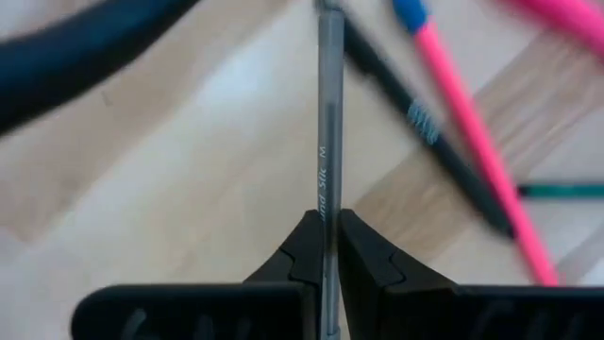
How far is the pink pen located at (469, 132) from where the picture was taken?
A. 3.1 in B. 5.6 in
B

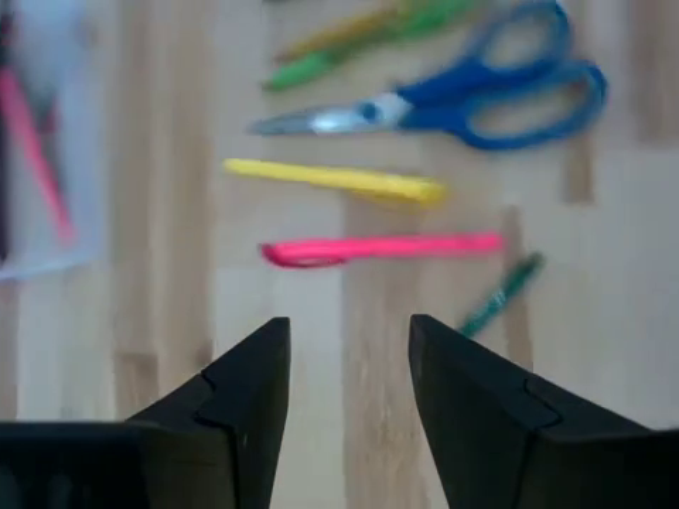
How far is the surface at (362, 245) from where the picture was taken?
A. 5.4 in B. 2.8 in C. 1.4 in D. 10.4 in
D

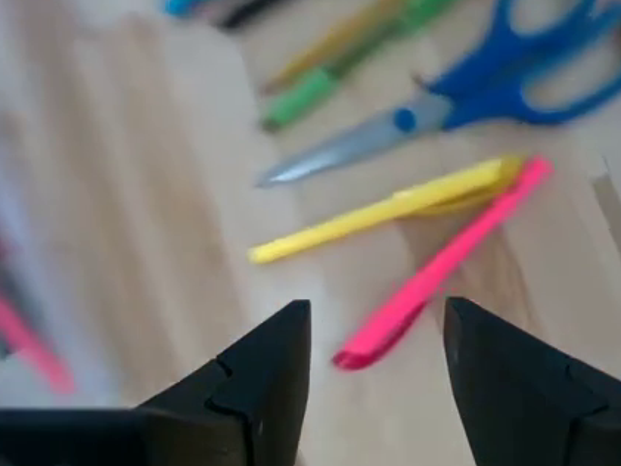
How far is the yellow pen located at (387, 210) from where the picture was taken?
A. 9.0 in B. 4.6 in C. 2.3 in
A

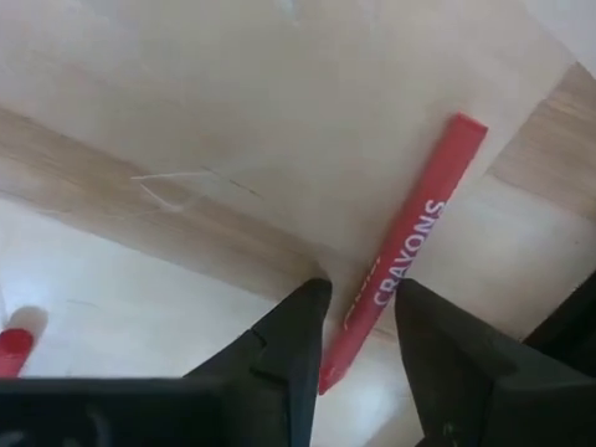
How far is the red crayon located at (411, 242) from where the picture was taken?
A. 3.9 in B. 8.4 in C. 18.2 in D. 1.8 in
A

